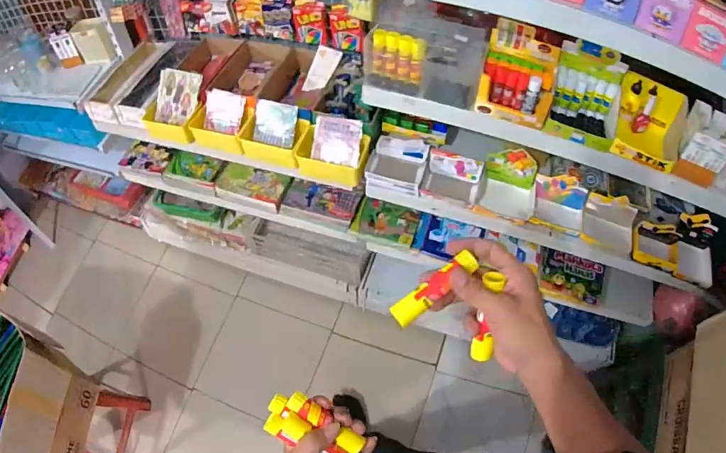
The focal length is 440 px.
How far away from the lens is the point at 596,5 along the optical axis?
1.641 feet

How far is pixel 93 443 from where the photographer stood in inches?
48.02

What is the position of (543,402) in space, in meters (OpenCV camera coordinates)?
(0.176, 0.171, 0.376)

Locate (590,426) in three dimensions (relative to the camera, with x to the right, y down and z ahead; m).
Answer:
(0.224, 0.196, 0.356)

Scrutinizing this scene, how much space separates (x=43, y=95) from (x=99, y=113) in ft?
1.02

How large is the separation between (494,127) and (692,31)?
1.336ft

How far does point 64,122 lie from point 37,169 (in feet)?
2.35

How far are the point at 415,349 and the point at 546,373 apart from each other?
123.4 cm

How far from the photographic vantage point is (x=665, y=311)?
3.355 ft

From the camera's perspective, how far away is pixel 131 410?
1.29 meters

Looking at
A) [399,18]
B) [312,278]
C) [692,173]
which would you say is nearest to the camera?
[692,173]

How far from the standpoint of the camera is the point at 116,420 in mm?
1348

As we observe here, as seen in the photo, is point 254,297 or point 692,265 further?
point 254,297

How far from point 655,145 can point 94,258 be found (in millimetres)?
2070

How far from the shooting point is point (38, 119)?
1336mm

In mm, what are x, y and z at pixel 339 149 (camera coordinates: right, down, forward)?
(-54, -183, 1026)

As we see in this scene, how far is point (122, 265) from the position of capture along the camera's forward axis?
1677 mm

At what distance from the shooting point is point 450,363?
1528mm

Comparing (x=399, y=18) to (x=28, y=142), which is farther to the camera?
(x=28, y=142)

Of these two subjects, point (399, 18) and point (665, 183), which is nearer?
point (665, 183)

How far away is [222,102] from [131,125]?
0.31m

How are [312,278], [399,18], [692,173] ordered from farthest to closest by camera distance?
[312,278] → [399,18] → [692,173]

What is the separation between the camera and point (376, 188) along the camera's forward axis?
3.526 ft
